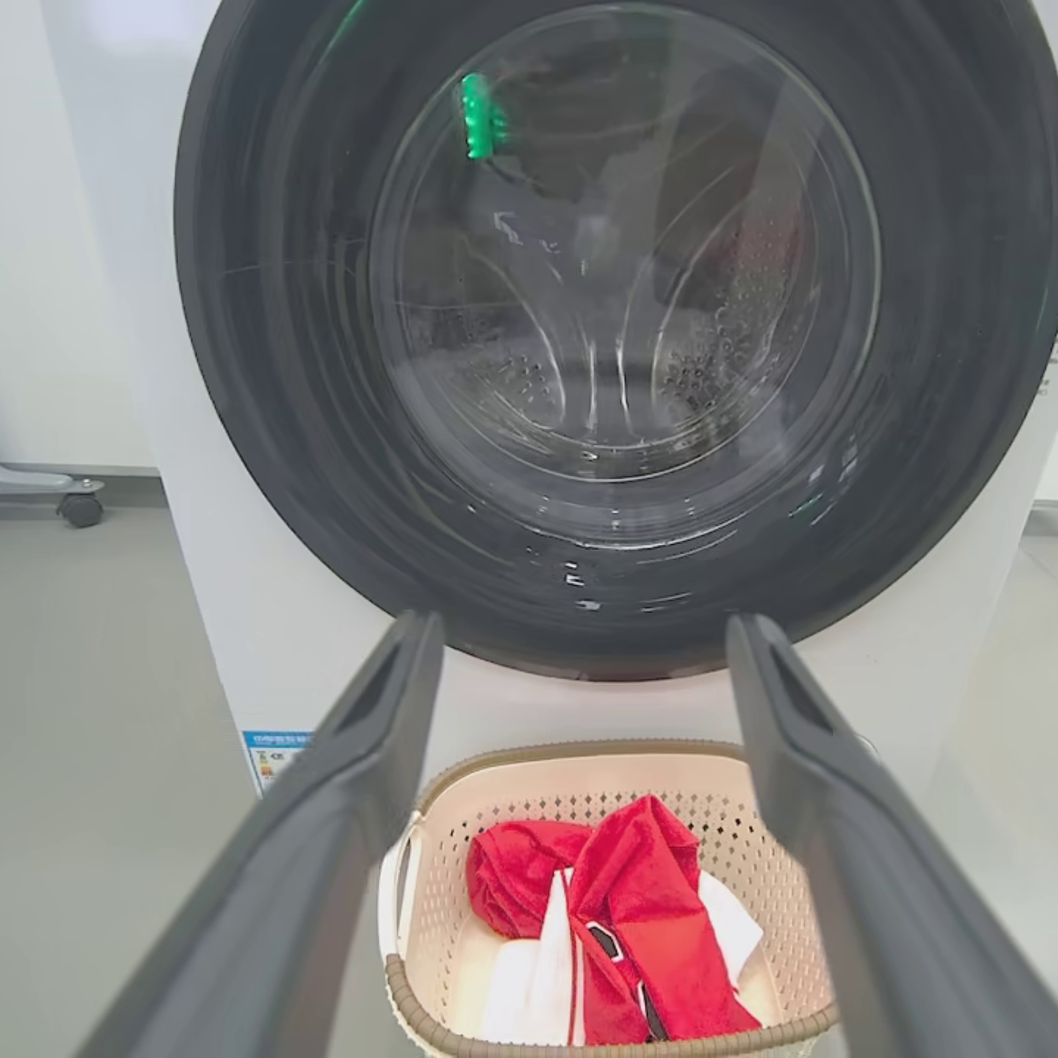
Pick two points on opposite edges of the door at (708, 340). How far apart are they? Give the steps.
Actual span ~ 46.0 cm
Edge pixels: (193, 340), (1052, 340)
Span in pixels = 1052 - 193 = 859 px
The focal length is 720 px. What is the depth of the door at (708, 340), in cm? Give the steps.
Depth = focal length * actual span / span in pixels = 720 * 46.0 / 859 = 38.6 cm
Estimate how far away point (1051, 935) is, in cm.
58.0
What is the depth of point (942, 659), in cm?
55.0
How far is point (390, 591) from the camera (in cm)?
44.9
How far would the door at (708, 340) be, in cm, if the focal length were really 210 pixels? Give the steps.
Depth = focal length * actual span / span in pixels = 210 * 46.0 / 859 = 11.2 cm
